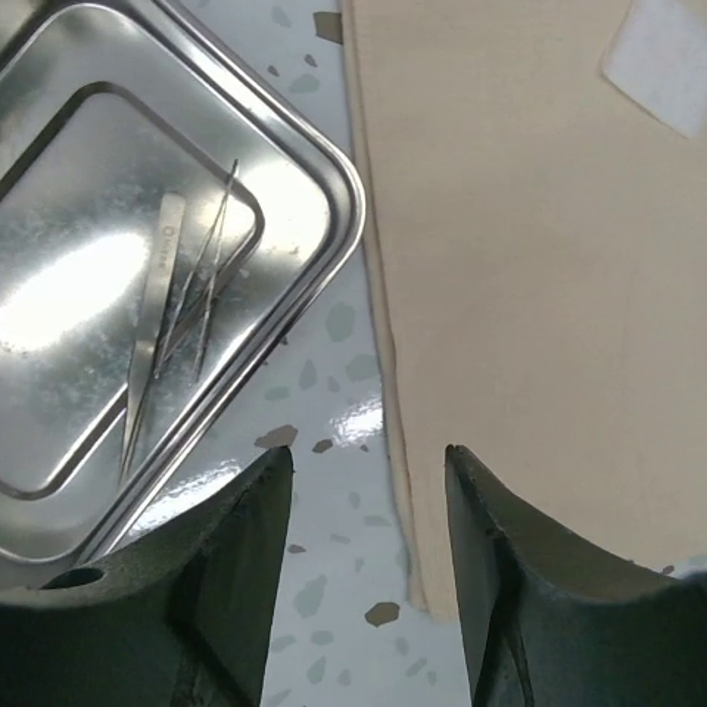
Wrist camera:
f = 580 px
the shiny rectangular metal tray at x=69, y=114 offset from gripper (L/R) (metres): left 0.13
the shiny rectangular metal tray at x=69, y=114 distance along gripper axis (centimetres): 15
